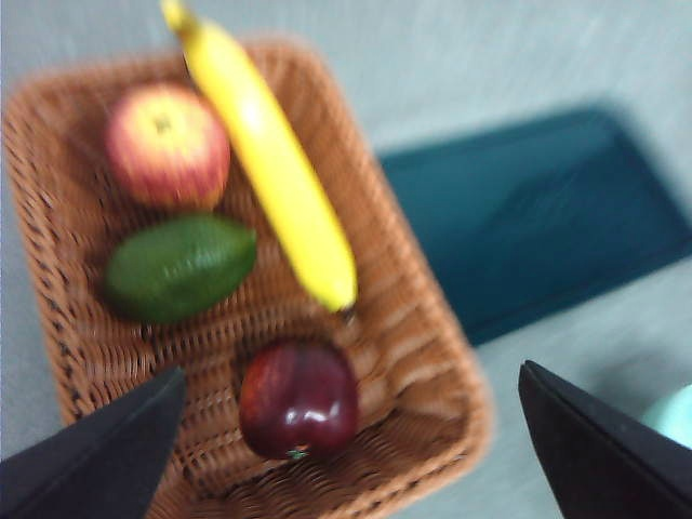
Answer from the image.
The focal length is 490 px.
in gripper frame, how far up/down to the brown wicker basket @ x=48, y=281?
down 1.0 inches

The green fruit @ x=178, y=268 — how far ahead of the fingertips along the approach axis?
5.4 inches

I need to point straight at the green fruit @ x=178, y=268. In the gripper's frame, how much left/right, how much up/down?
left 3.7 inches, then down 1.0 inches

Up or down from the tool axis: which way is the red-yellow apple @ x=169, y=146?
up

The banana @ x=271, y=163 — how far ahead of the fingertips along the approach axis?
7.9 inches

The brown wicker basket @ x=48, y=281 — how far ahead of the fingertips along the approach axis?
4.8 inches

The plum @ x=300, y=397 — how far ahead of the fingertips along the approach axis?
3.9 inches

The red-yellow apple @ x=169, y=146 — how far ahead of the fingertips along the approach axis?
6.7 inches

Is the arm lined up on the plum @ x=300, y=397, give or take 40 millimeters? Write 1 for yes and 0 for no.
0

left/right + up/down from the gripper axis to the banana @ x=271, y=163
left 2.0 inches, then up 0.8 inches

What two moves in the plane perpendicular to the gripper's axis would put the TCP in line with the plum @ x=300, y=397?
left 1.1 inches, then down 3.1 inches

